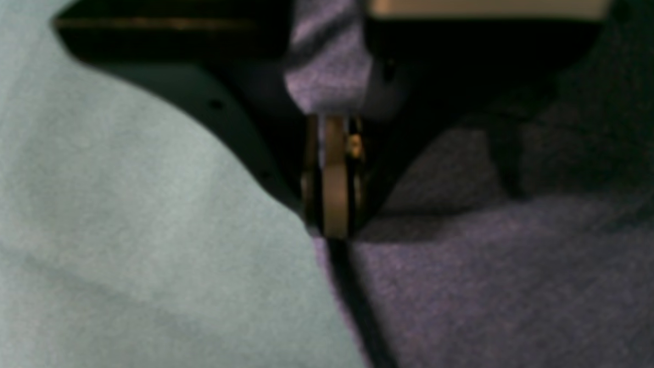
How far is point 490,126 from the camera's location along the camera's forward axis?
106 mm

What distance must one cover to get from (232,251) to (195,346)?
1.38 inches

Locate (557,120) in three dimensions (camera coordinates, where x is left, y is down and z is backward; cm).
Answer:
(-8.0, -2.2, -10.3)

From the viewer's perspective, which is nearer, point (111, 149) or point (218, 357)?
point (218, 357)

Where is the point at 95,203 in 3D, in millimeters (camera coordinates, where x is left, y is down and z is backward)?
(101, 9, -128)

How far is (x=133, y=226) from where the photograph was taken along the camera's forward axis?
0.12 meters

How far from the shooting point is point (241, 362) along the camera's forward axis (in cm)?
10.2

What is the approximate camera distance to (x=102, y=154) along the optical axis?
5.26 inches

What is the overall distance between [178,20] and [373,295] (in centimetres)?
9.3

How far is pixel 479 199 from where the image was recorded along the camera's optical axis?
10.2 centimetres

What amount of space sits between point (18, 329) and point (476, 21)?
0.19 meters

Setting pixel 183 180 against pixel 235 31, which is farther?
pixel 183 180

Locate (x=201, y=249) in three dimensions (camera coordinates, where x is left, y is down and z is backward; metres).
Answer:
(0.050, 0.026, -0.116)

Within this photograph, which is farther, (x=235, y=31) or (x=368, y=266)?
(x=368, y=266)

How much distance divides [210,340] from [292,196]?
0.07 meters

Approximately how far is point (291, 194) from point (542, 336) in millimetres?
88

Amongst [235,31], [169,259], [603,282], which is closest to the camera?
[235,31]

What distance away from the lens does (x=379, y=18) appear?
1.39 inches

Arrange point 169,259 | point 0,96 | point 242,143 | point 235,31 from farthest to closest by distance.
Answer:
point 0,96
point 169,259
point 242,143
point 235,31

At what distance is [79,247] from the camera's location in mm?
124

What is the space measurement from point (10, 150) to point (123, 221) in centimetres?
8.0

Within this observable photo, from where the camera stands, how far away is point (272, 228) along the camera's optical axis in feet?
0.37

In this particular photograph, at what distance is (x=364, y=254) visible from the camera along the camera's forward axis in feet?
0.34
